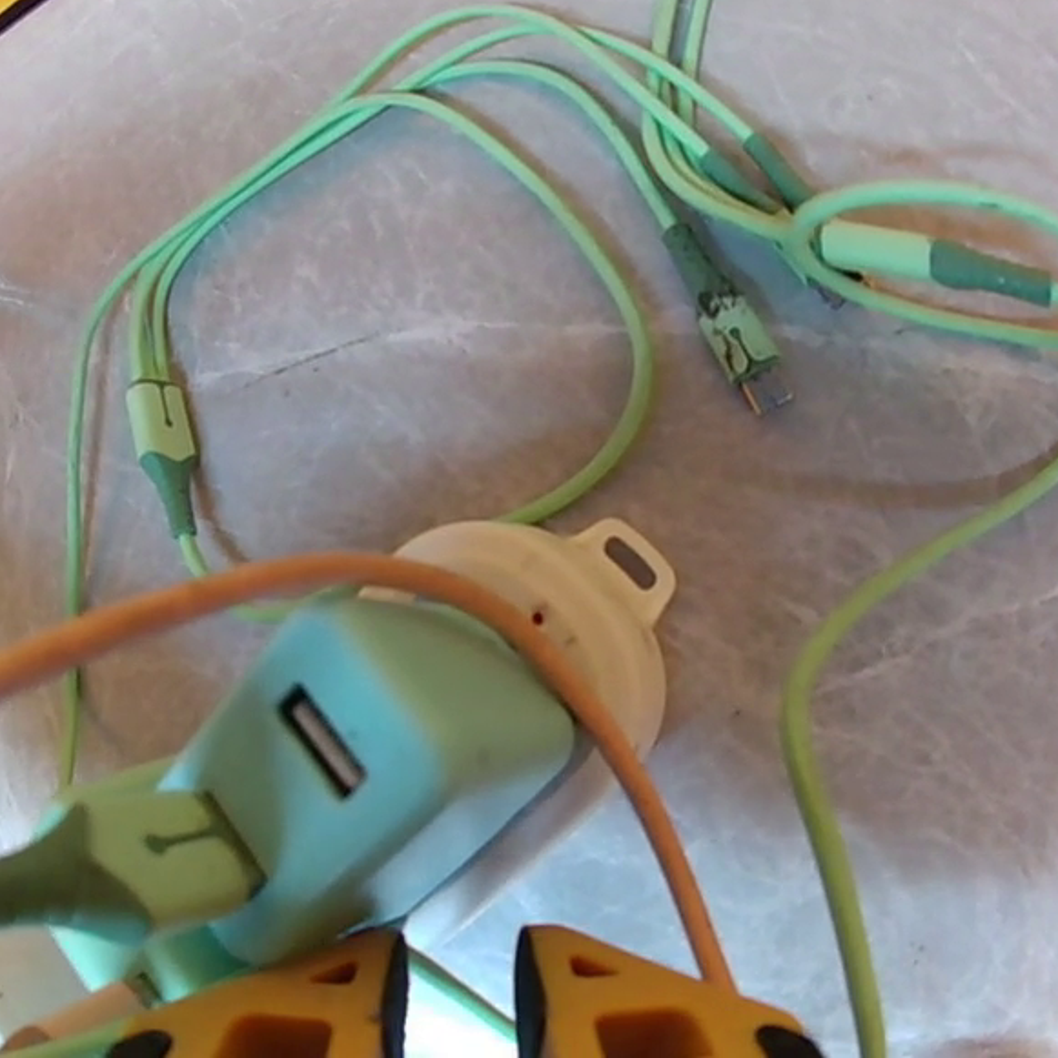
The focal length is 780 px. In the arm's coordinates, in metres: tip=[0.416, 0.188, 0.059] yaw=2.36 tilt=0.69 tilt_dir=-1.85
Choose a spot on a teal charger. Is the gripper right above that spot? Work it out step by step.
Teal charger: pixel (385, 736)
Going straight down, the gripper lands at: (573, 837)
Error right in the picture ~ -0.001 m
Error up in the picture ~ 0.029 m
Picture right, in the arm's axes = (cos(yaw), sin(yaw)) = (cos(2.36), sin(2.36)) = (-0.710, 0.704)
Picture up, in the arm's axes = (-sin(yaw), cos(yaw)) = (-0.704, -0.710)
Move = error right * picture right + error up * picture up = -0.001 * (-0.710, 0.704) + 0.029 * (-0.704, -0.710) = (-0.020, -0.021) m
New position = tip + move = (0.416, 0.188) + (-0.020, -0.021) = (0.396, 0.167) m
Length of the move = sqrt((-0.020)**2 + (-0.021)**2) = 0.029 m
Lined up (within 0.02 m)? 0.029 >= 0.02, so no
